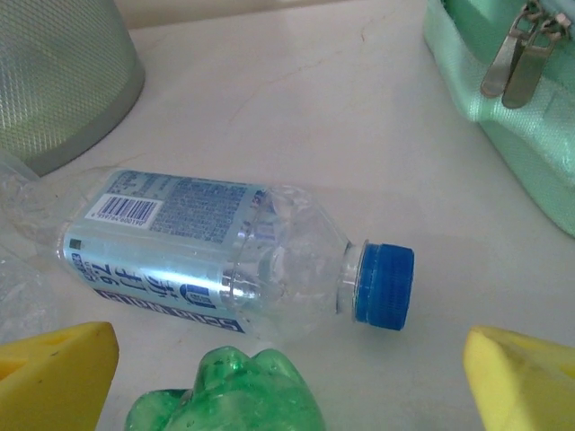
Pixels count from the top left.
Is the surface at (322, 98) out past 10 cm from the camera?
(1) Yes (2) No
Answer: 1
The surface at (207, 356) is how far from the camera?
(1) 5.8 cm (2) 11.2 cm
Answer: 2
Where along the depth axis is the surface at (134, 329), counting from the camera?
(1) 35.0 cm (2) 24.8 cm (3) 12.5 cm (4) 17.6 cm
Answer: 4
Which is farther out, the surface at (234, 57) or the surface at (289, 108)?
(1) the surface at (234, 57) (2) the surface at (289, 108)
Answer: 1
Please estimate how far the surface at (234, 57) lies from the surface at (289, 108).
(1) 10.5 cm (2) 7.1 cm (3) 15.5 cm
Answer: 1
